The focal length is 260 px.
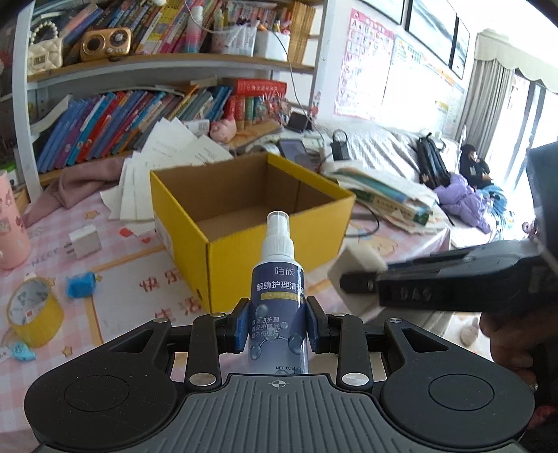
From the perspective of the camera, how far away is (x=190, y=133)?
67.9 centimetres

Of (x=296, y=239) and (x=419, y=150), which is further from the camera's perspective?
(x=419, y=150)

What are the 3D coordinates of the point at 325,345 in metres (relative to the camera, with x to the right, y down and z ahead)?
(0.018, 0.041, 0.096)

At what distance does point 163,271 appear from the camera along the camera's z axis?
0.36m

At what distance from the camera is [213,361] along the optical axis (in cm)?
6.8

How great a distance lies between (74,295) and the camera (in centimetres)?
27.2

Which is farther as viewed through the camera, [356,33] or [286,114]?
[356,33]

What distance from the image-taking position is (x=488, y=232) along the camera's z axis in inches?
57.79

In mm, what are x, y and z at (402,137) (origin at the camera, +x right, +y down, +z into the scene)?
(845, -713, 1558)

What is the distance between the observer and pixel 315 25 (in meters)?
0.73

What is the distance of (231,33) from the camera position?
0.55 m

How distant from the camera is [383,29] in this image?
115.0 centimetres

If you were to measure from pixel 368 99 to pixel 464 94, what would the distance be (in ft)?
7.35

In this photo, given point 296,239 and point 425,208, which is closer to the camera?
point 296,239

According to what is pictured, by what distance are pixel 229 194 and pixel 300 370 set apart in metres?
0.41

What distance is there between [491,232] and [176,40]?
7.199 ft

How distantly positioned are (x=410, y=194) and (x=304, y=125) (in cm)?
44.2

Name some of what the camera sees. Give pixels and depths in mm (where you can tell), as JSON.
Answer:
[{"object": "lens-cleaner spray bottle", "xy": [279, 296], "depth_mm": 128}, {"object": "open yellow cardboard box", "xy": [244, 223]}]
